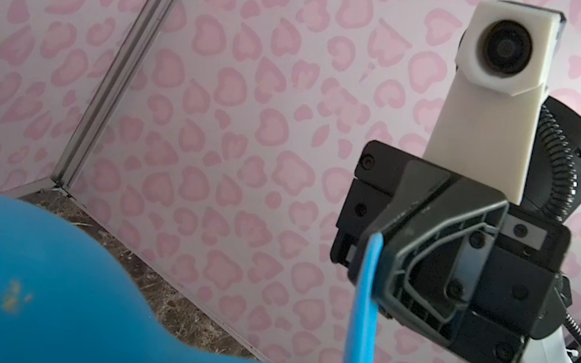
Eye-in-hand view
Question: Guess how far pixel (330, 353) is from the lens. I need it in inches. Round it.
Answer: Roughly 35 in.

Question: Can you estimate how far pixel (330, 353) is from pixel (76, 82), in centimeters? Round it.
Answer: Looks like 71 cm.

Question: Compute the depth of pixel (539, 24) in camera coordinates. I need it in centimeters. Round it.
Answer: I'd say 15 cm.

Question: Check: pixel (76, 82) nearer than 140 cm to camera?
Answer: yes

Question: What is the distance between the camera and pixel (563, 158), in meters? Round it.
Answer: The camera is 0.22 m from pixel (563, 158).

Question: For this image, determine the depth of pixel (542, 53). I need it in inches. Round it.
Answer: 6 in or so.

